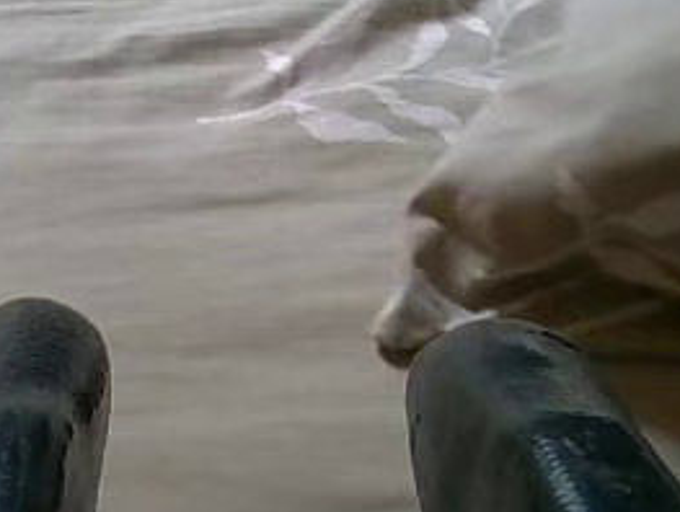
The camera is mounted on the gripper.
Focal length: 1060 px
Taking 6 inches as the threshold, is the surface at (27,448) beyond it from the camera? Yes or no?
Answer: No.
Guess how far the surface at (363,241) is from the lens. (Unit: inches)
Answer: 15.1 inches.
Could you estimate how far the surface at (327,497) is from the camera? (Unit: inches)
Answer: Somewhere near 12.5 inches.
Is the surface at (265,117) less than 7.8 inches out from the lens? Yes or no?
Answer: No.
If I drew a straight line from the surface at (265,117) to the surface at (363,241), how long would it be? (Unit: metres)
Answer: 0.073 metres
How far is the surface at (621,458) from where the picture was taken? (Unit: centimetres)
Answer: Estimated at 7.3 centimetres.
